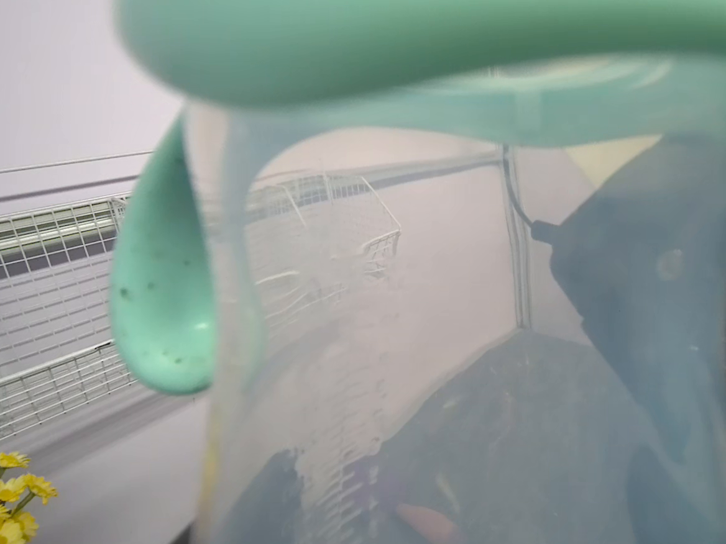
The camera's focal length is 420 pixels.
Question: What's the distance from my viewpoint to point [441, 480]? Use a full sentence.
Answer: The distance between the lens and point [441, 480] is 0.086m.

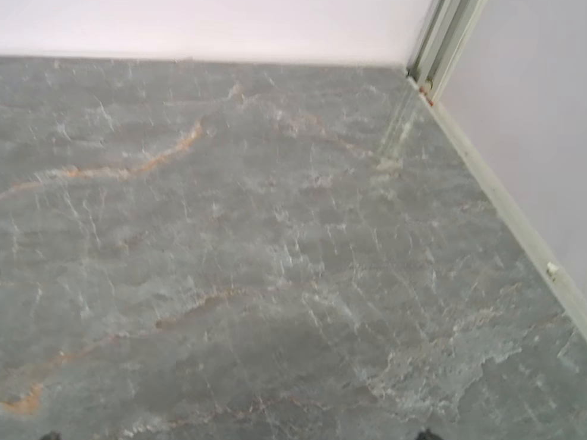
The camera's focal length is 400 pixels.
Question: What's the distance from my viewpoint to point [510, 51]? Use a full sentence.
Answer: The distance between the lens and point [510, 51] is 0.378m.

